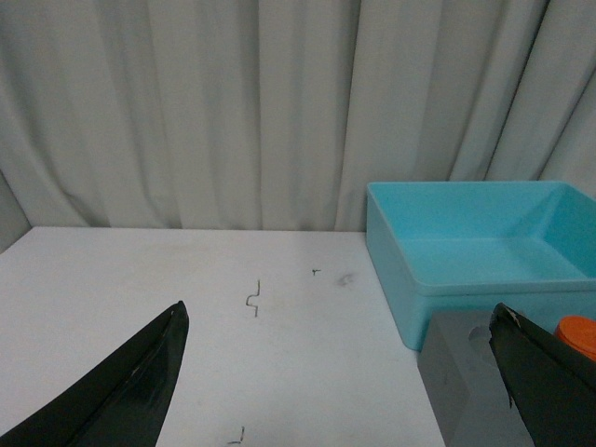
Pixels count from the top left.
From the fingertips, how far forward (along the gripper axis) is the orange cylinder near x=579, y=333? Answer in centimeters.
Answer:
16.1 cm
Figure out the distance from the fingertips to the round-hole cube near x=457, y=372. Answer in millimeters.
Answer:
246 mm
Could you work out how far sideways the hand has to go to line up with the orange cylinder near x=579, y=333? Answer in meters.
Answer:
right: 0.244 m
